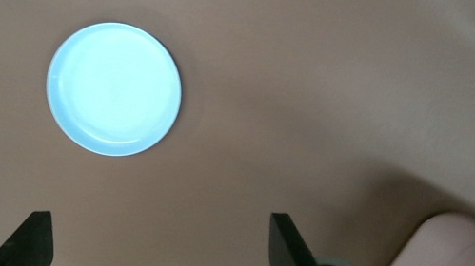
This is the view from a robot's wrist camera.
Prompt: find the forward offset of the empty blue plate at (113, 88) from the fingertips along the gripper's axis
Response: about 358 millimeters

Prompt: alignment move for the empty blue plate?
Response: 89 millimeters left; 39 millimeters up

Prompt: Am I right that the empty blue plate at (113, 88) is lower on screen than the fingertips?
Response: no

